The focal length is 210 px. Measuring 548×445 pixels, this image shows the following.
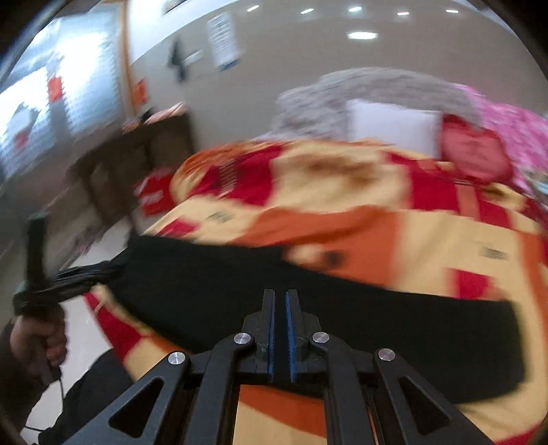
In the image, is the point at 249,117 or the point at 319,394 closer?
the point at 319,394

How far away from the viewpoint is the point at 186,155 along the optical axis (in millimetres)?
1669

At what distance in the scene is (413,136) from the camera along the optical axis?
2.045ft

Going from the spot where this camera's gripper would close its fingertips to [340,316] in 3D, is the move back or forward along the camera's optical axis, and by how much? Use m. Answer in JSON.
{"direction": "forward", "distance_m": 0.053}

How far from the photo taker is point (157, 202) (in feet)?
5.07

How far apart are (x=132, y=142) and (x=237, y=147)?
40.04 inches

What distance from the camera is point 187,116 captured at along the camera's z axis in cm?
144.7

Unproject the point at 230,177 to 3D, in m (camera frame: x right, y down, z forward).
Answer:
(-0.107, -0.155, 0.475)

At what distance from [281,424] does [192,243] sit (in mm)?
252

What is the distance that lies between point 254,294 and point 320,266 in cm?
8.9

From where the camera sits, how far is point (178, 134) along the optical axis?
1475 millimetres

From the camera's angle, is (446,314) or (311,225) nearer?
(446,314)

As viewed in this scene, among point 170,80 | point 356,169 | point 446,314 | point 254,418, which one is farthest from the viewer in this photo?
point 170,80

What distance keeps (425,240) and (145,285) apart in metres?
0.39

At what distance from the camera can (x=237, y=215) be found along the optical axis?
0.38 meters

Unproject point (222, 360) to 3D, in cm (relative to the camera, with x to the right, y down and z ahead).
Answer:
(-1.8, 4.1, 6.4)

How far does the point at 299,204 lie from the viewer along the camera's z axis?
1.215ft

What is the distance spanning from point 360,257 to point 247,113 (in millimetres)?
1446

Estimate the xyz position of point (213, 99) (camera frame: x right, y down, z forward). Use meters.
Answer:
(-0.486, -1.122, 1.317)

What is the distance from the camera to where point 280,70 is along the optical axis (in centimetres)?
103.0

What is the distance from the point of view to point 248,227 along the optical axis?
34.2 centimetres

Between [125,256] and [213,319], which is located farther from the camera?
[125,256]

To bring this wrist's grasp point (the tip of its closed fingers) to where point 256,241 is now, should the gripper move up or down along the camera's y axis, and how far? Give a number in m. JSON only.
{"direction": "up", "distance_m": 0.038}

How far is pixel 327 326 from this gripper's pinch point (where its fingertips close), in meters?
0.08

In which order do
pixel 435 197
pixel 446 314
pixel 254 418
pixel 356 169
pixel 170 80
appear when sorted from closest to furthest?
pixel 254 418 → pixel 446 314 → pixel 435 197 → pixel 356 169 → pixel 170 80

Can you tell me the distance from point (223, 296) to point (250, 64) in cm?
154.4

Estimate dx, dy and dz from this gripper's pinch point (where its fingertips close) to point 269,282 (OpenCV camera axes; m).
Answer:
(-0.008, 0.007, 0.098)
